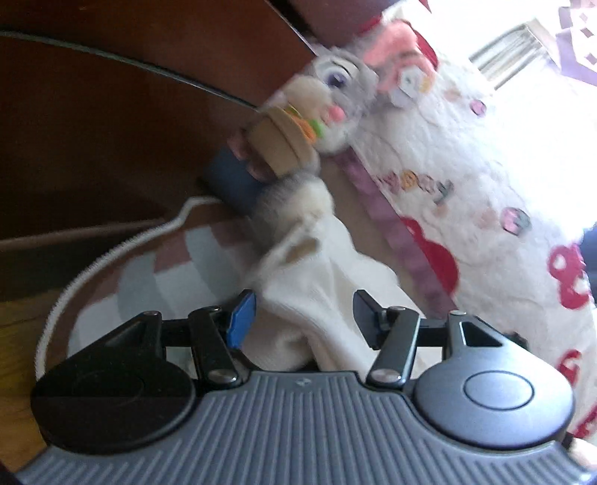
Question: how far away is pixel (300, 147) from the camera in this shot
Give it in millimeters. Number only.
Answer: 360

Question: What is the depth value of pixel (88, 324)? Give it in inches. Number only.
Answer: 6.4

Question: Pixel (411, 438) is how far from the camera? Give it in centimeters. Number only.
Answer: 4.0

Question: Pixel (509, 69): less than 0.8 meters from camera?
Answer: Nope.

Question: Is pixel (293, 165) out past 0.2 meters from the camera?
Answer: Yep.

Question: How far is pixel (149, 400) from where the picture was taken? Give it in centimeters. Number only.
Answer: 4.8

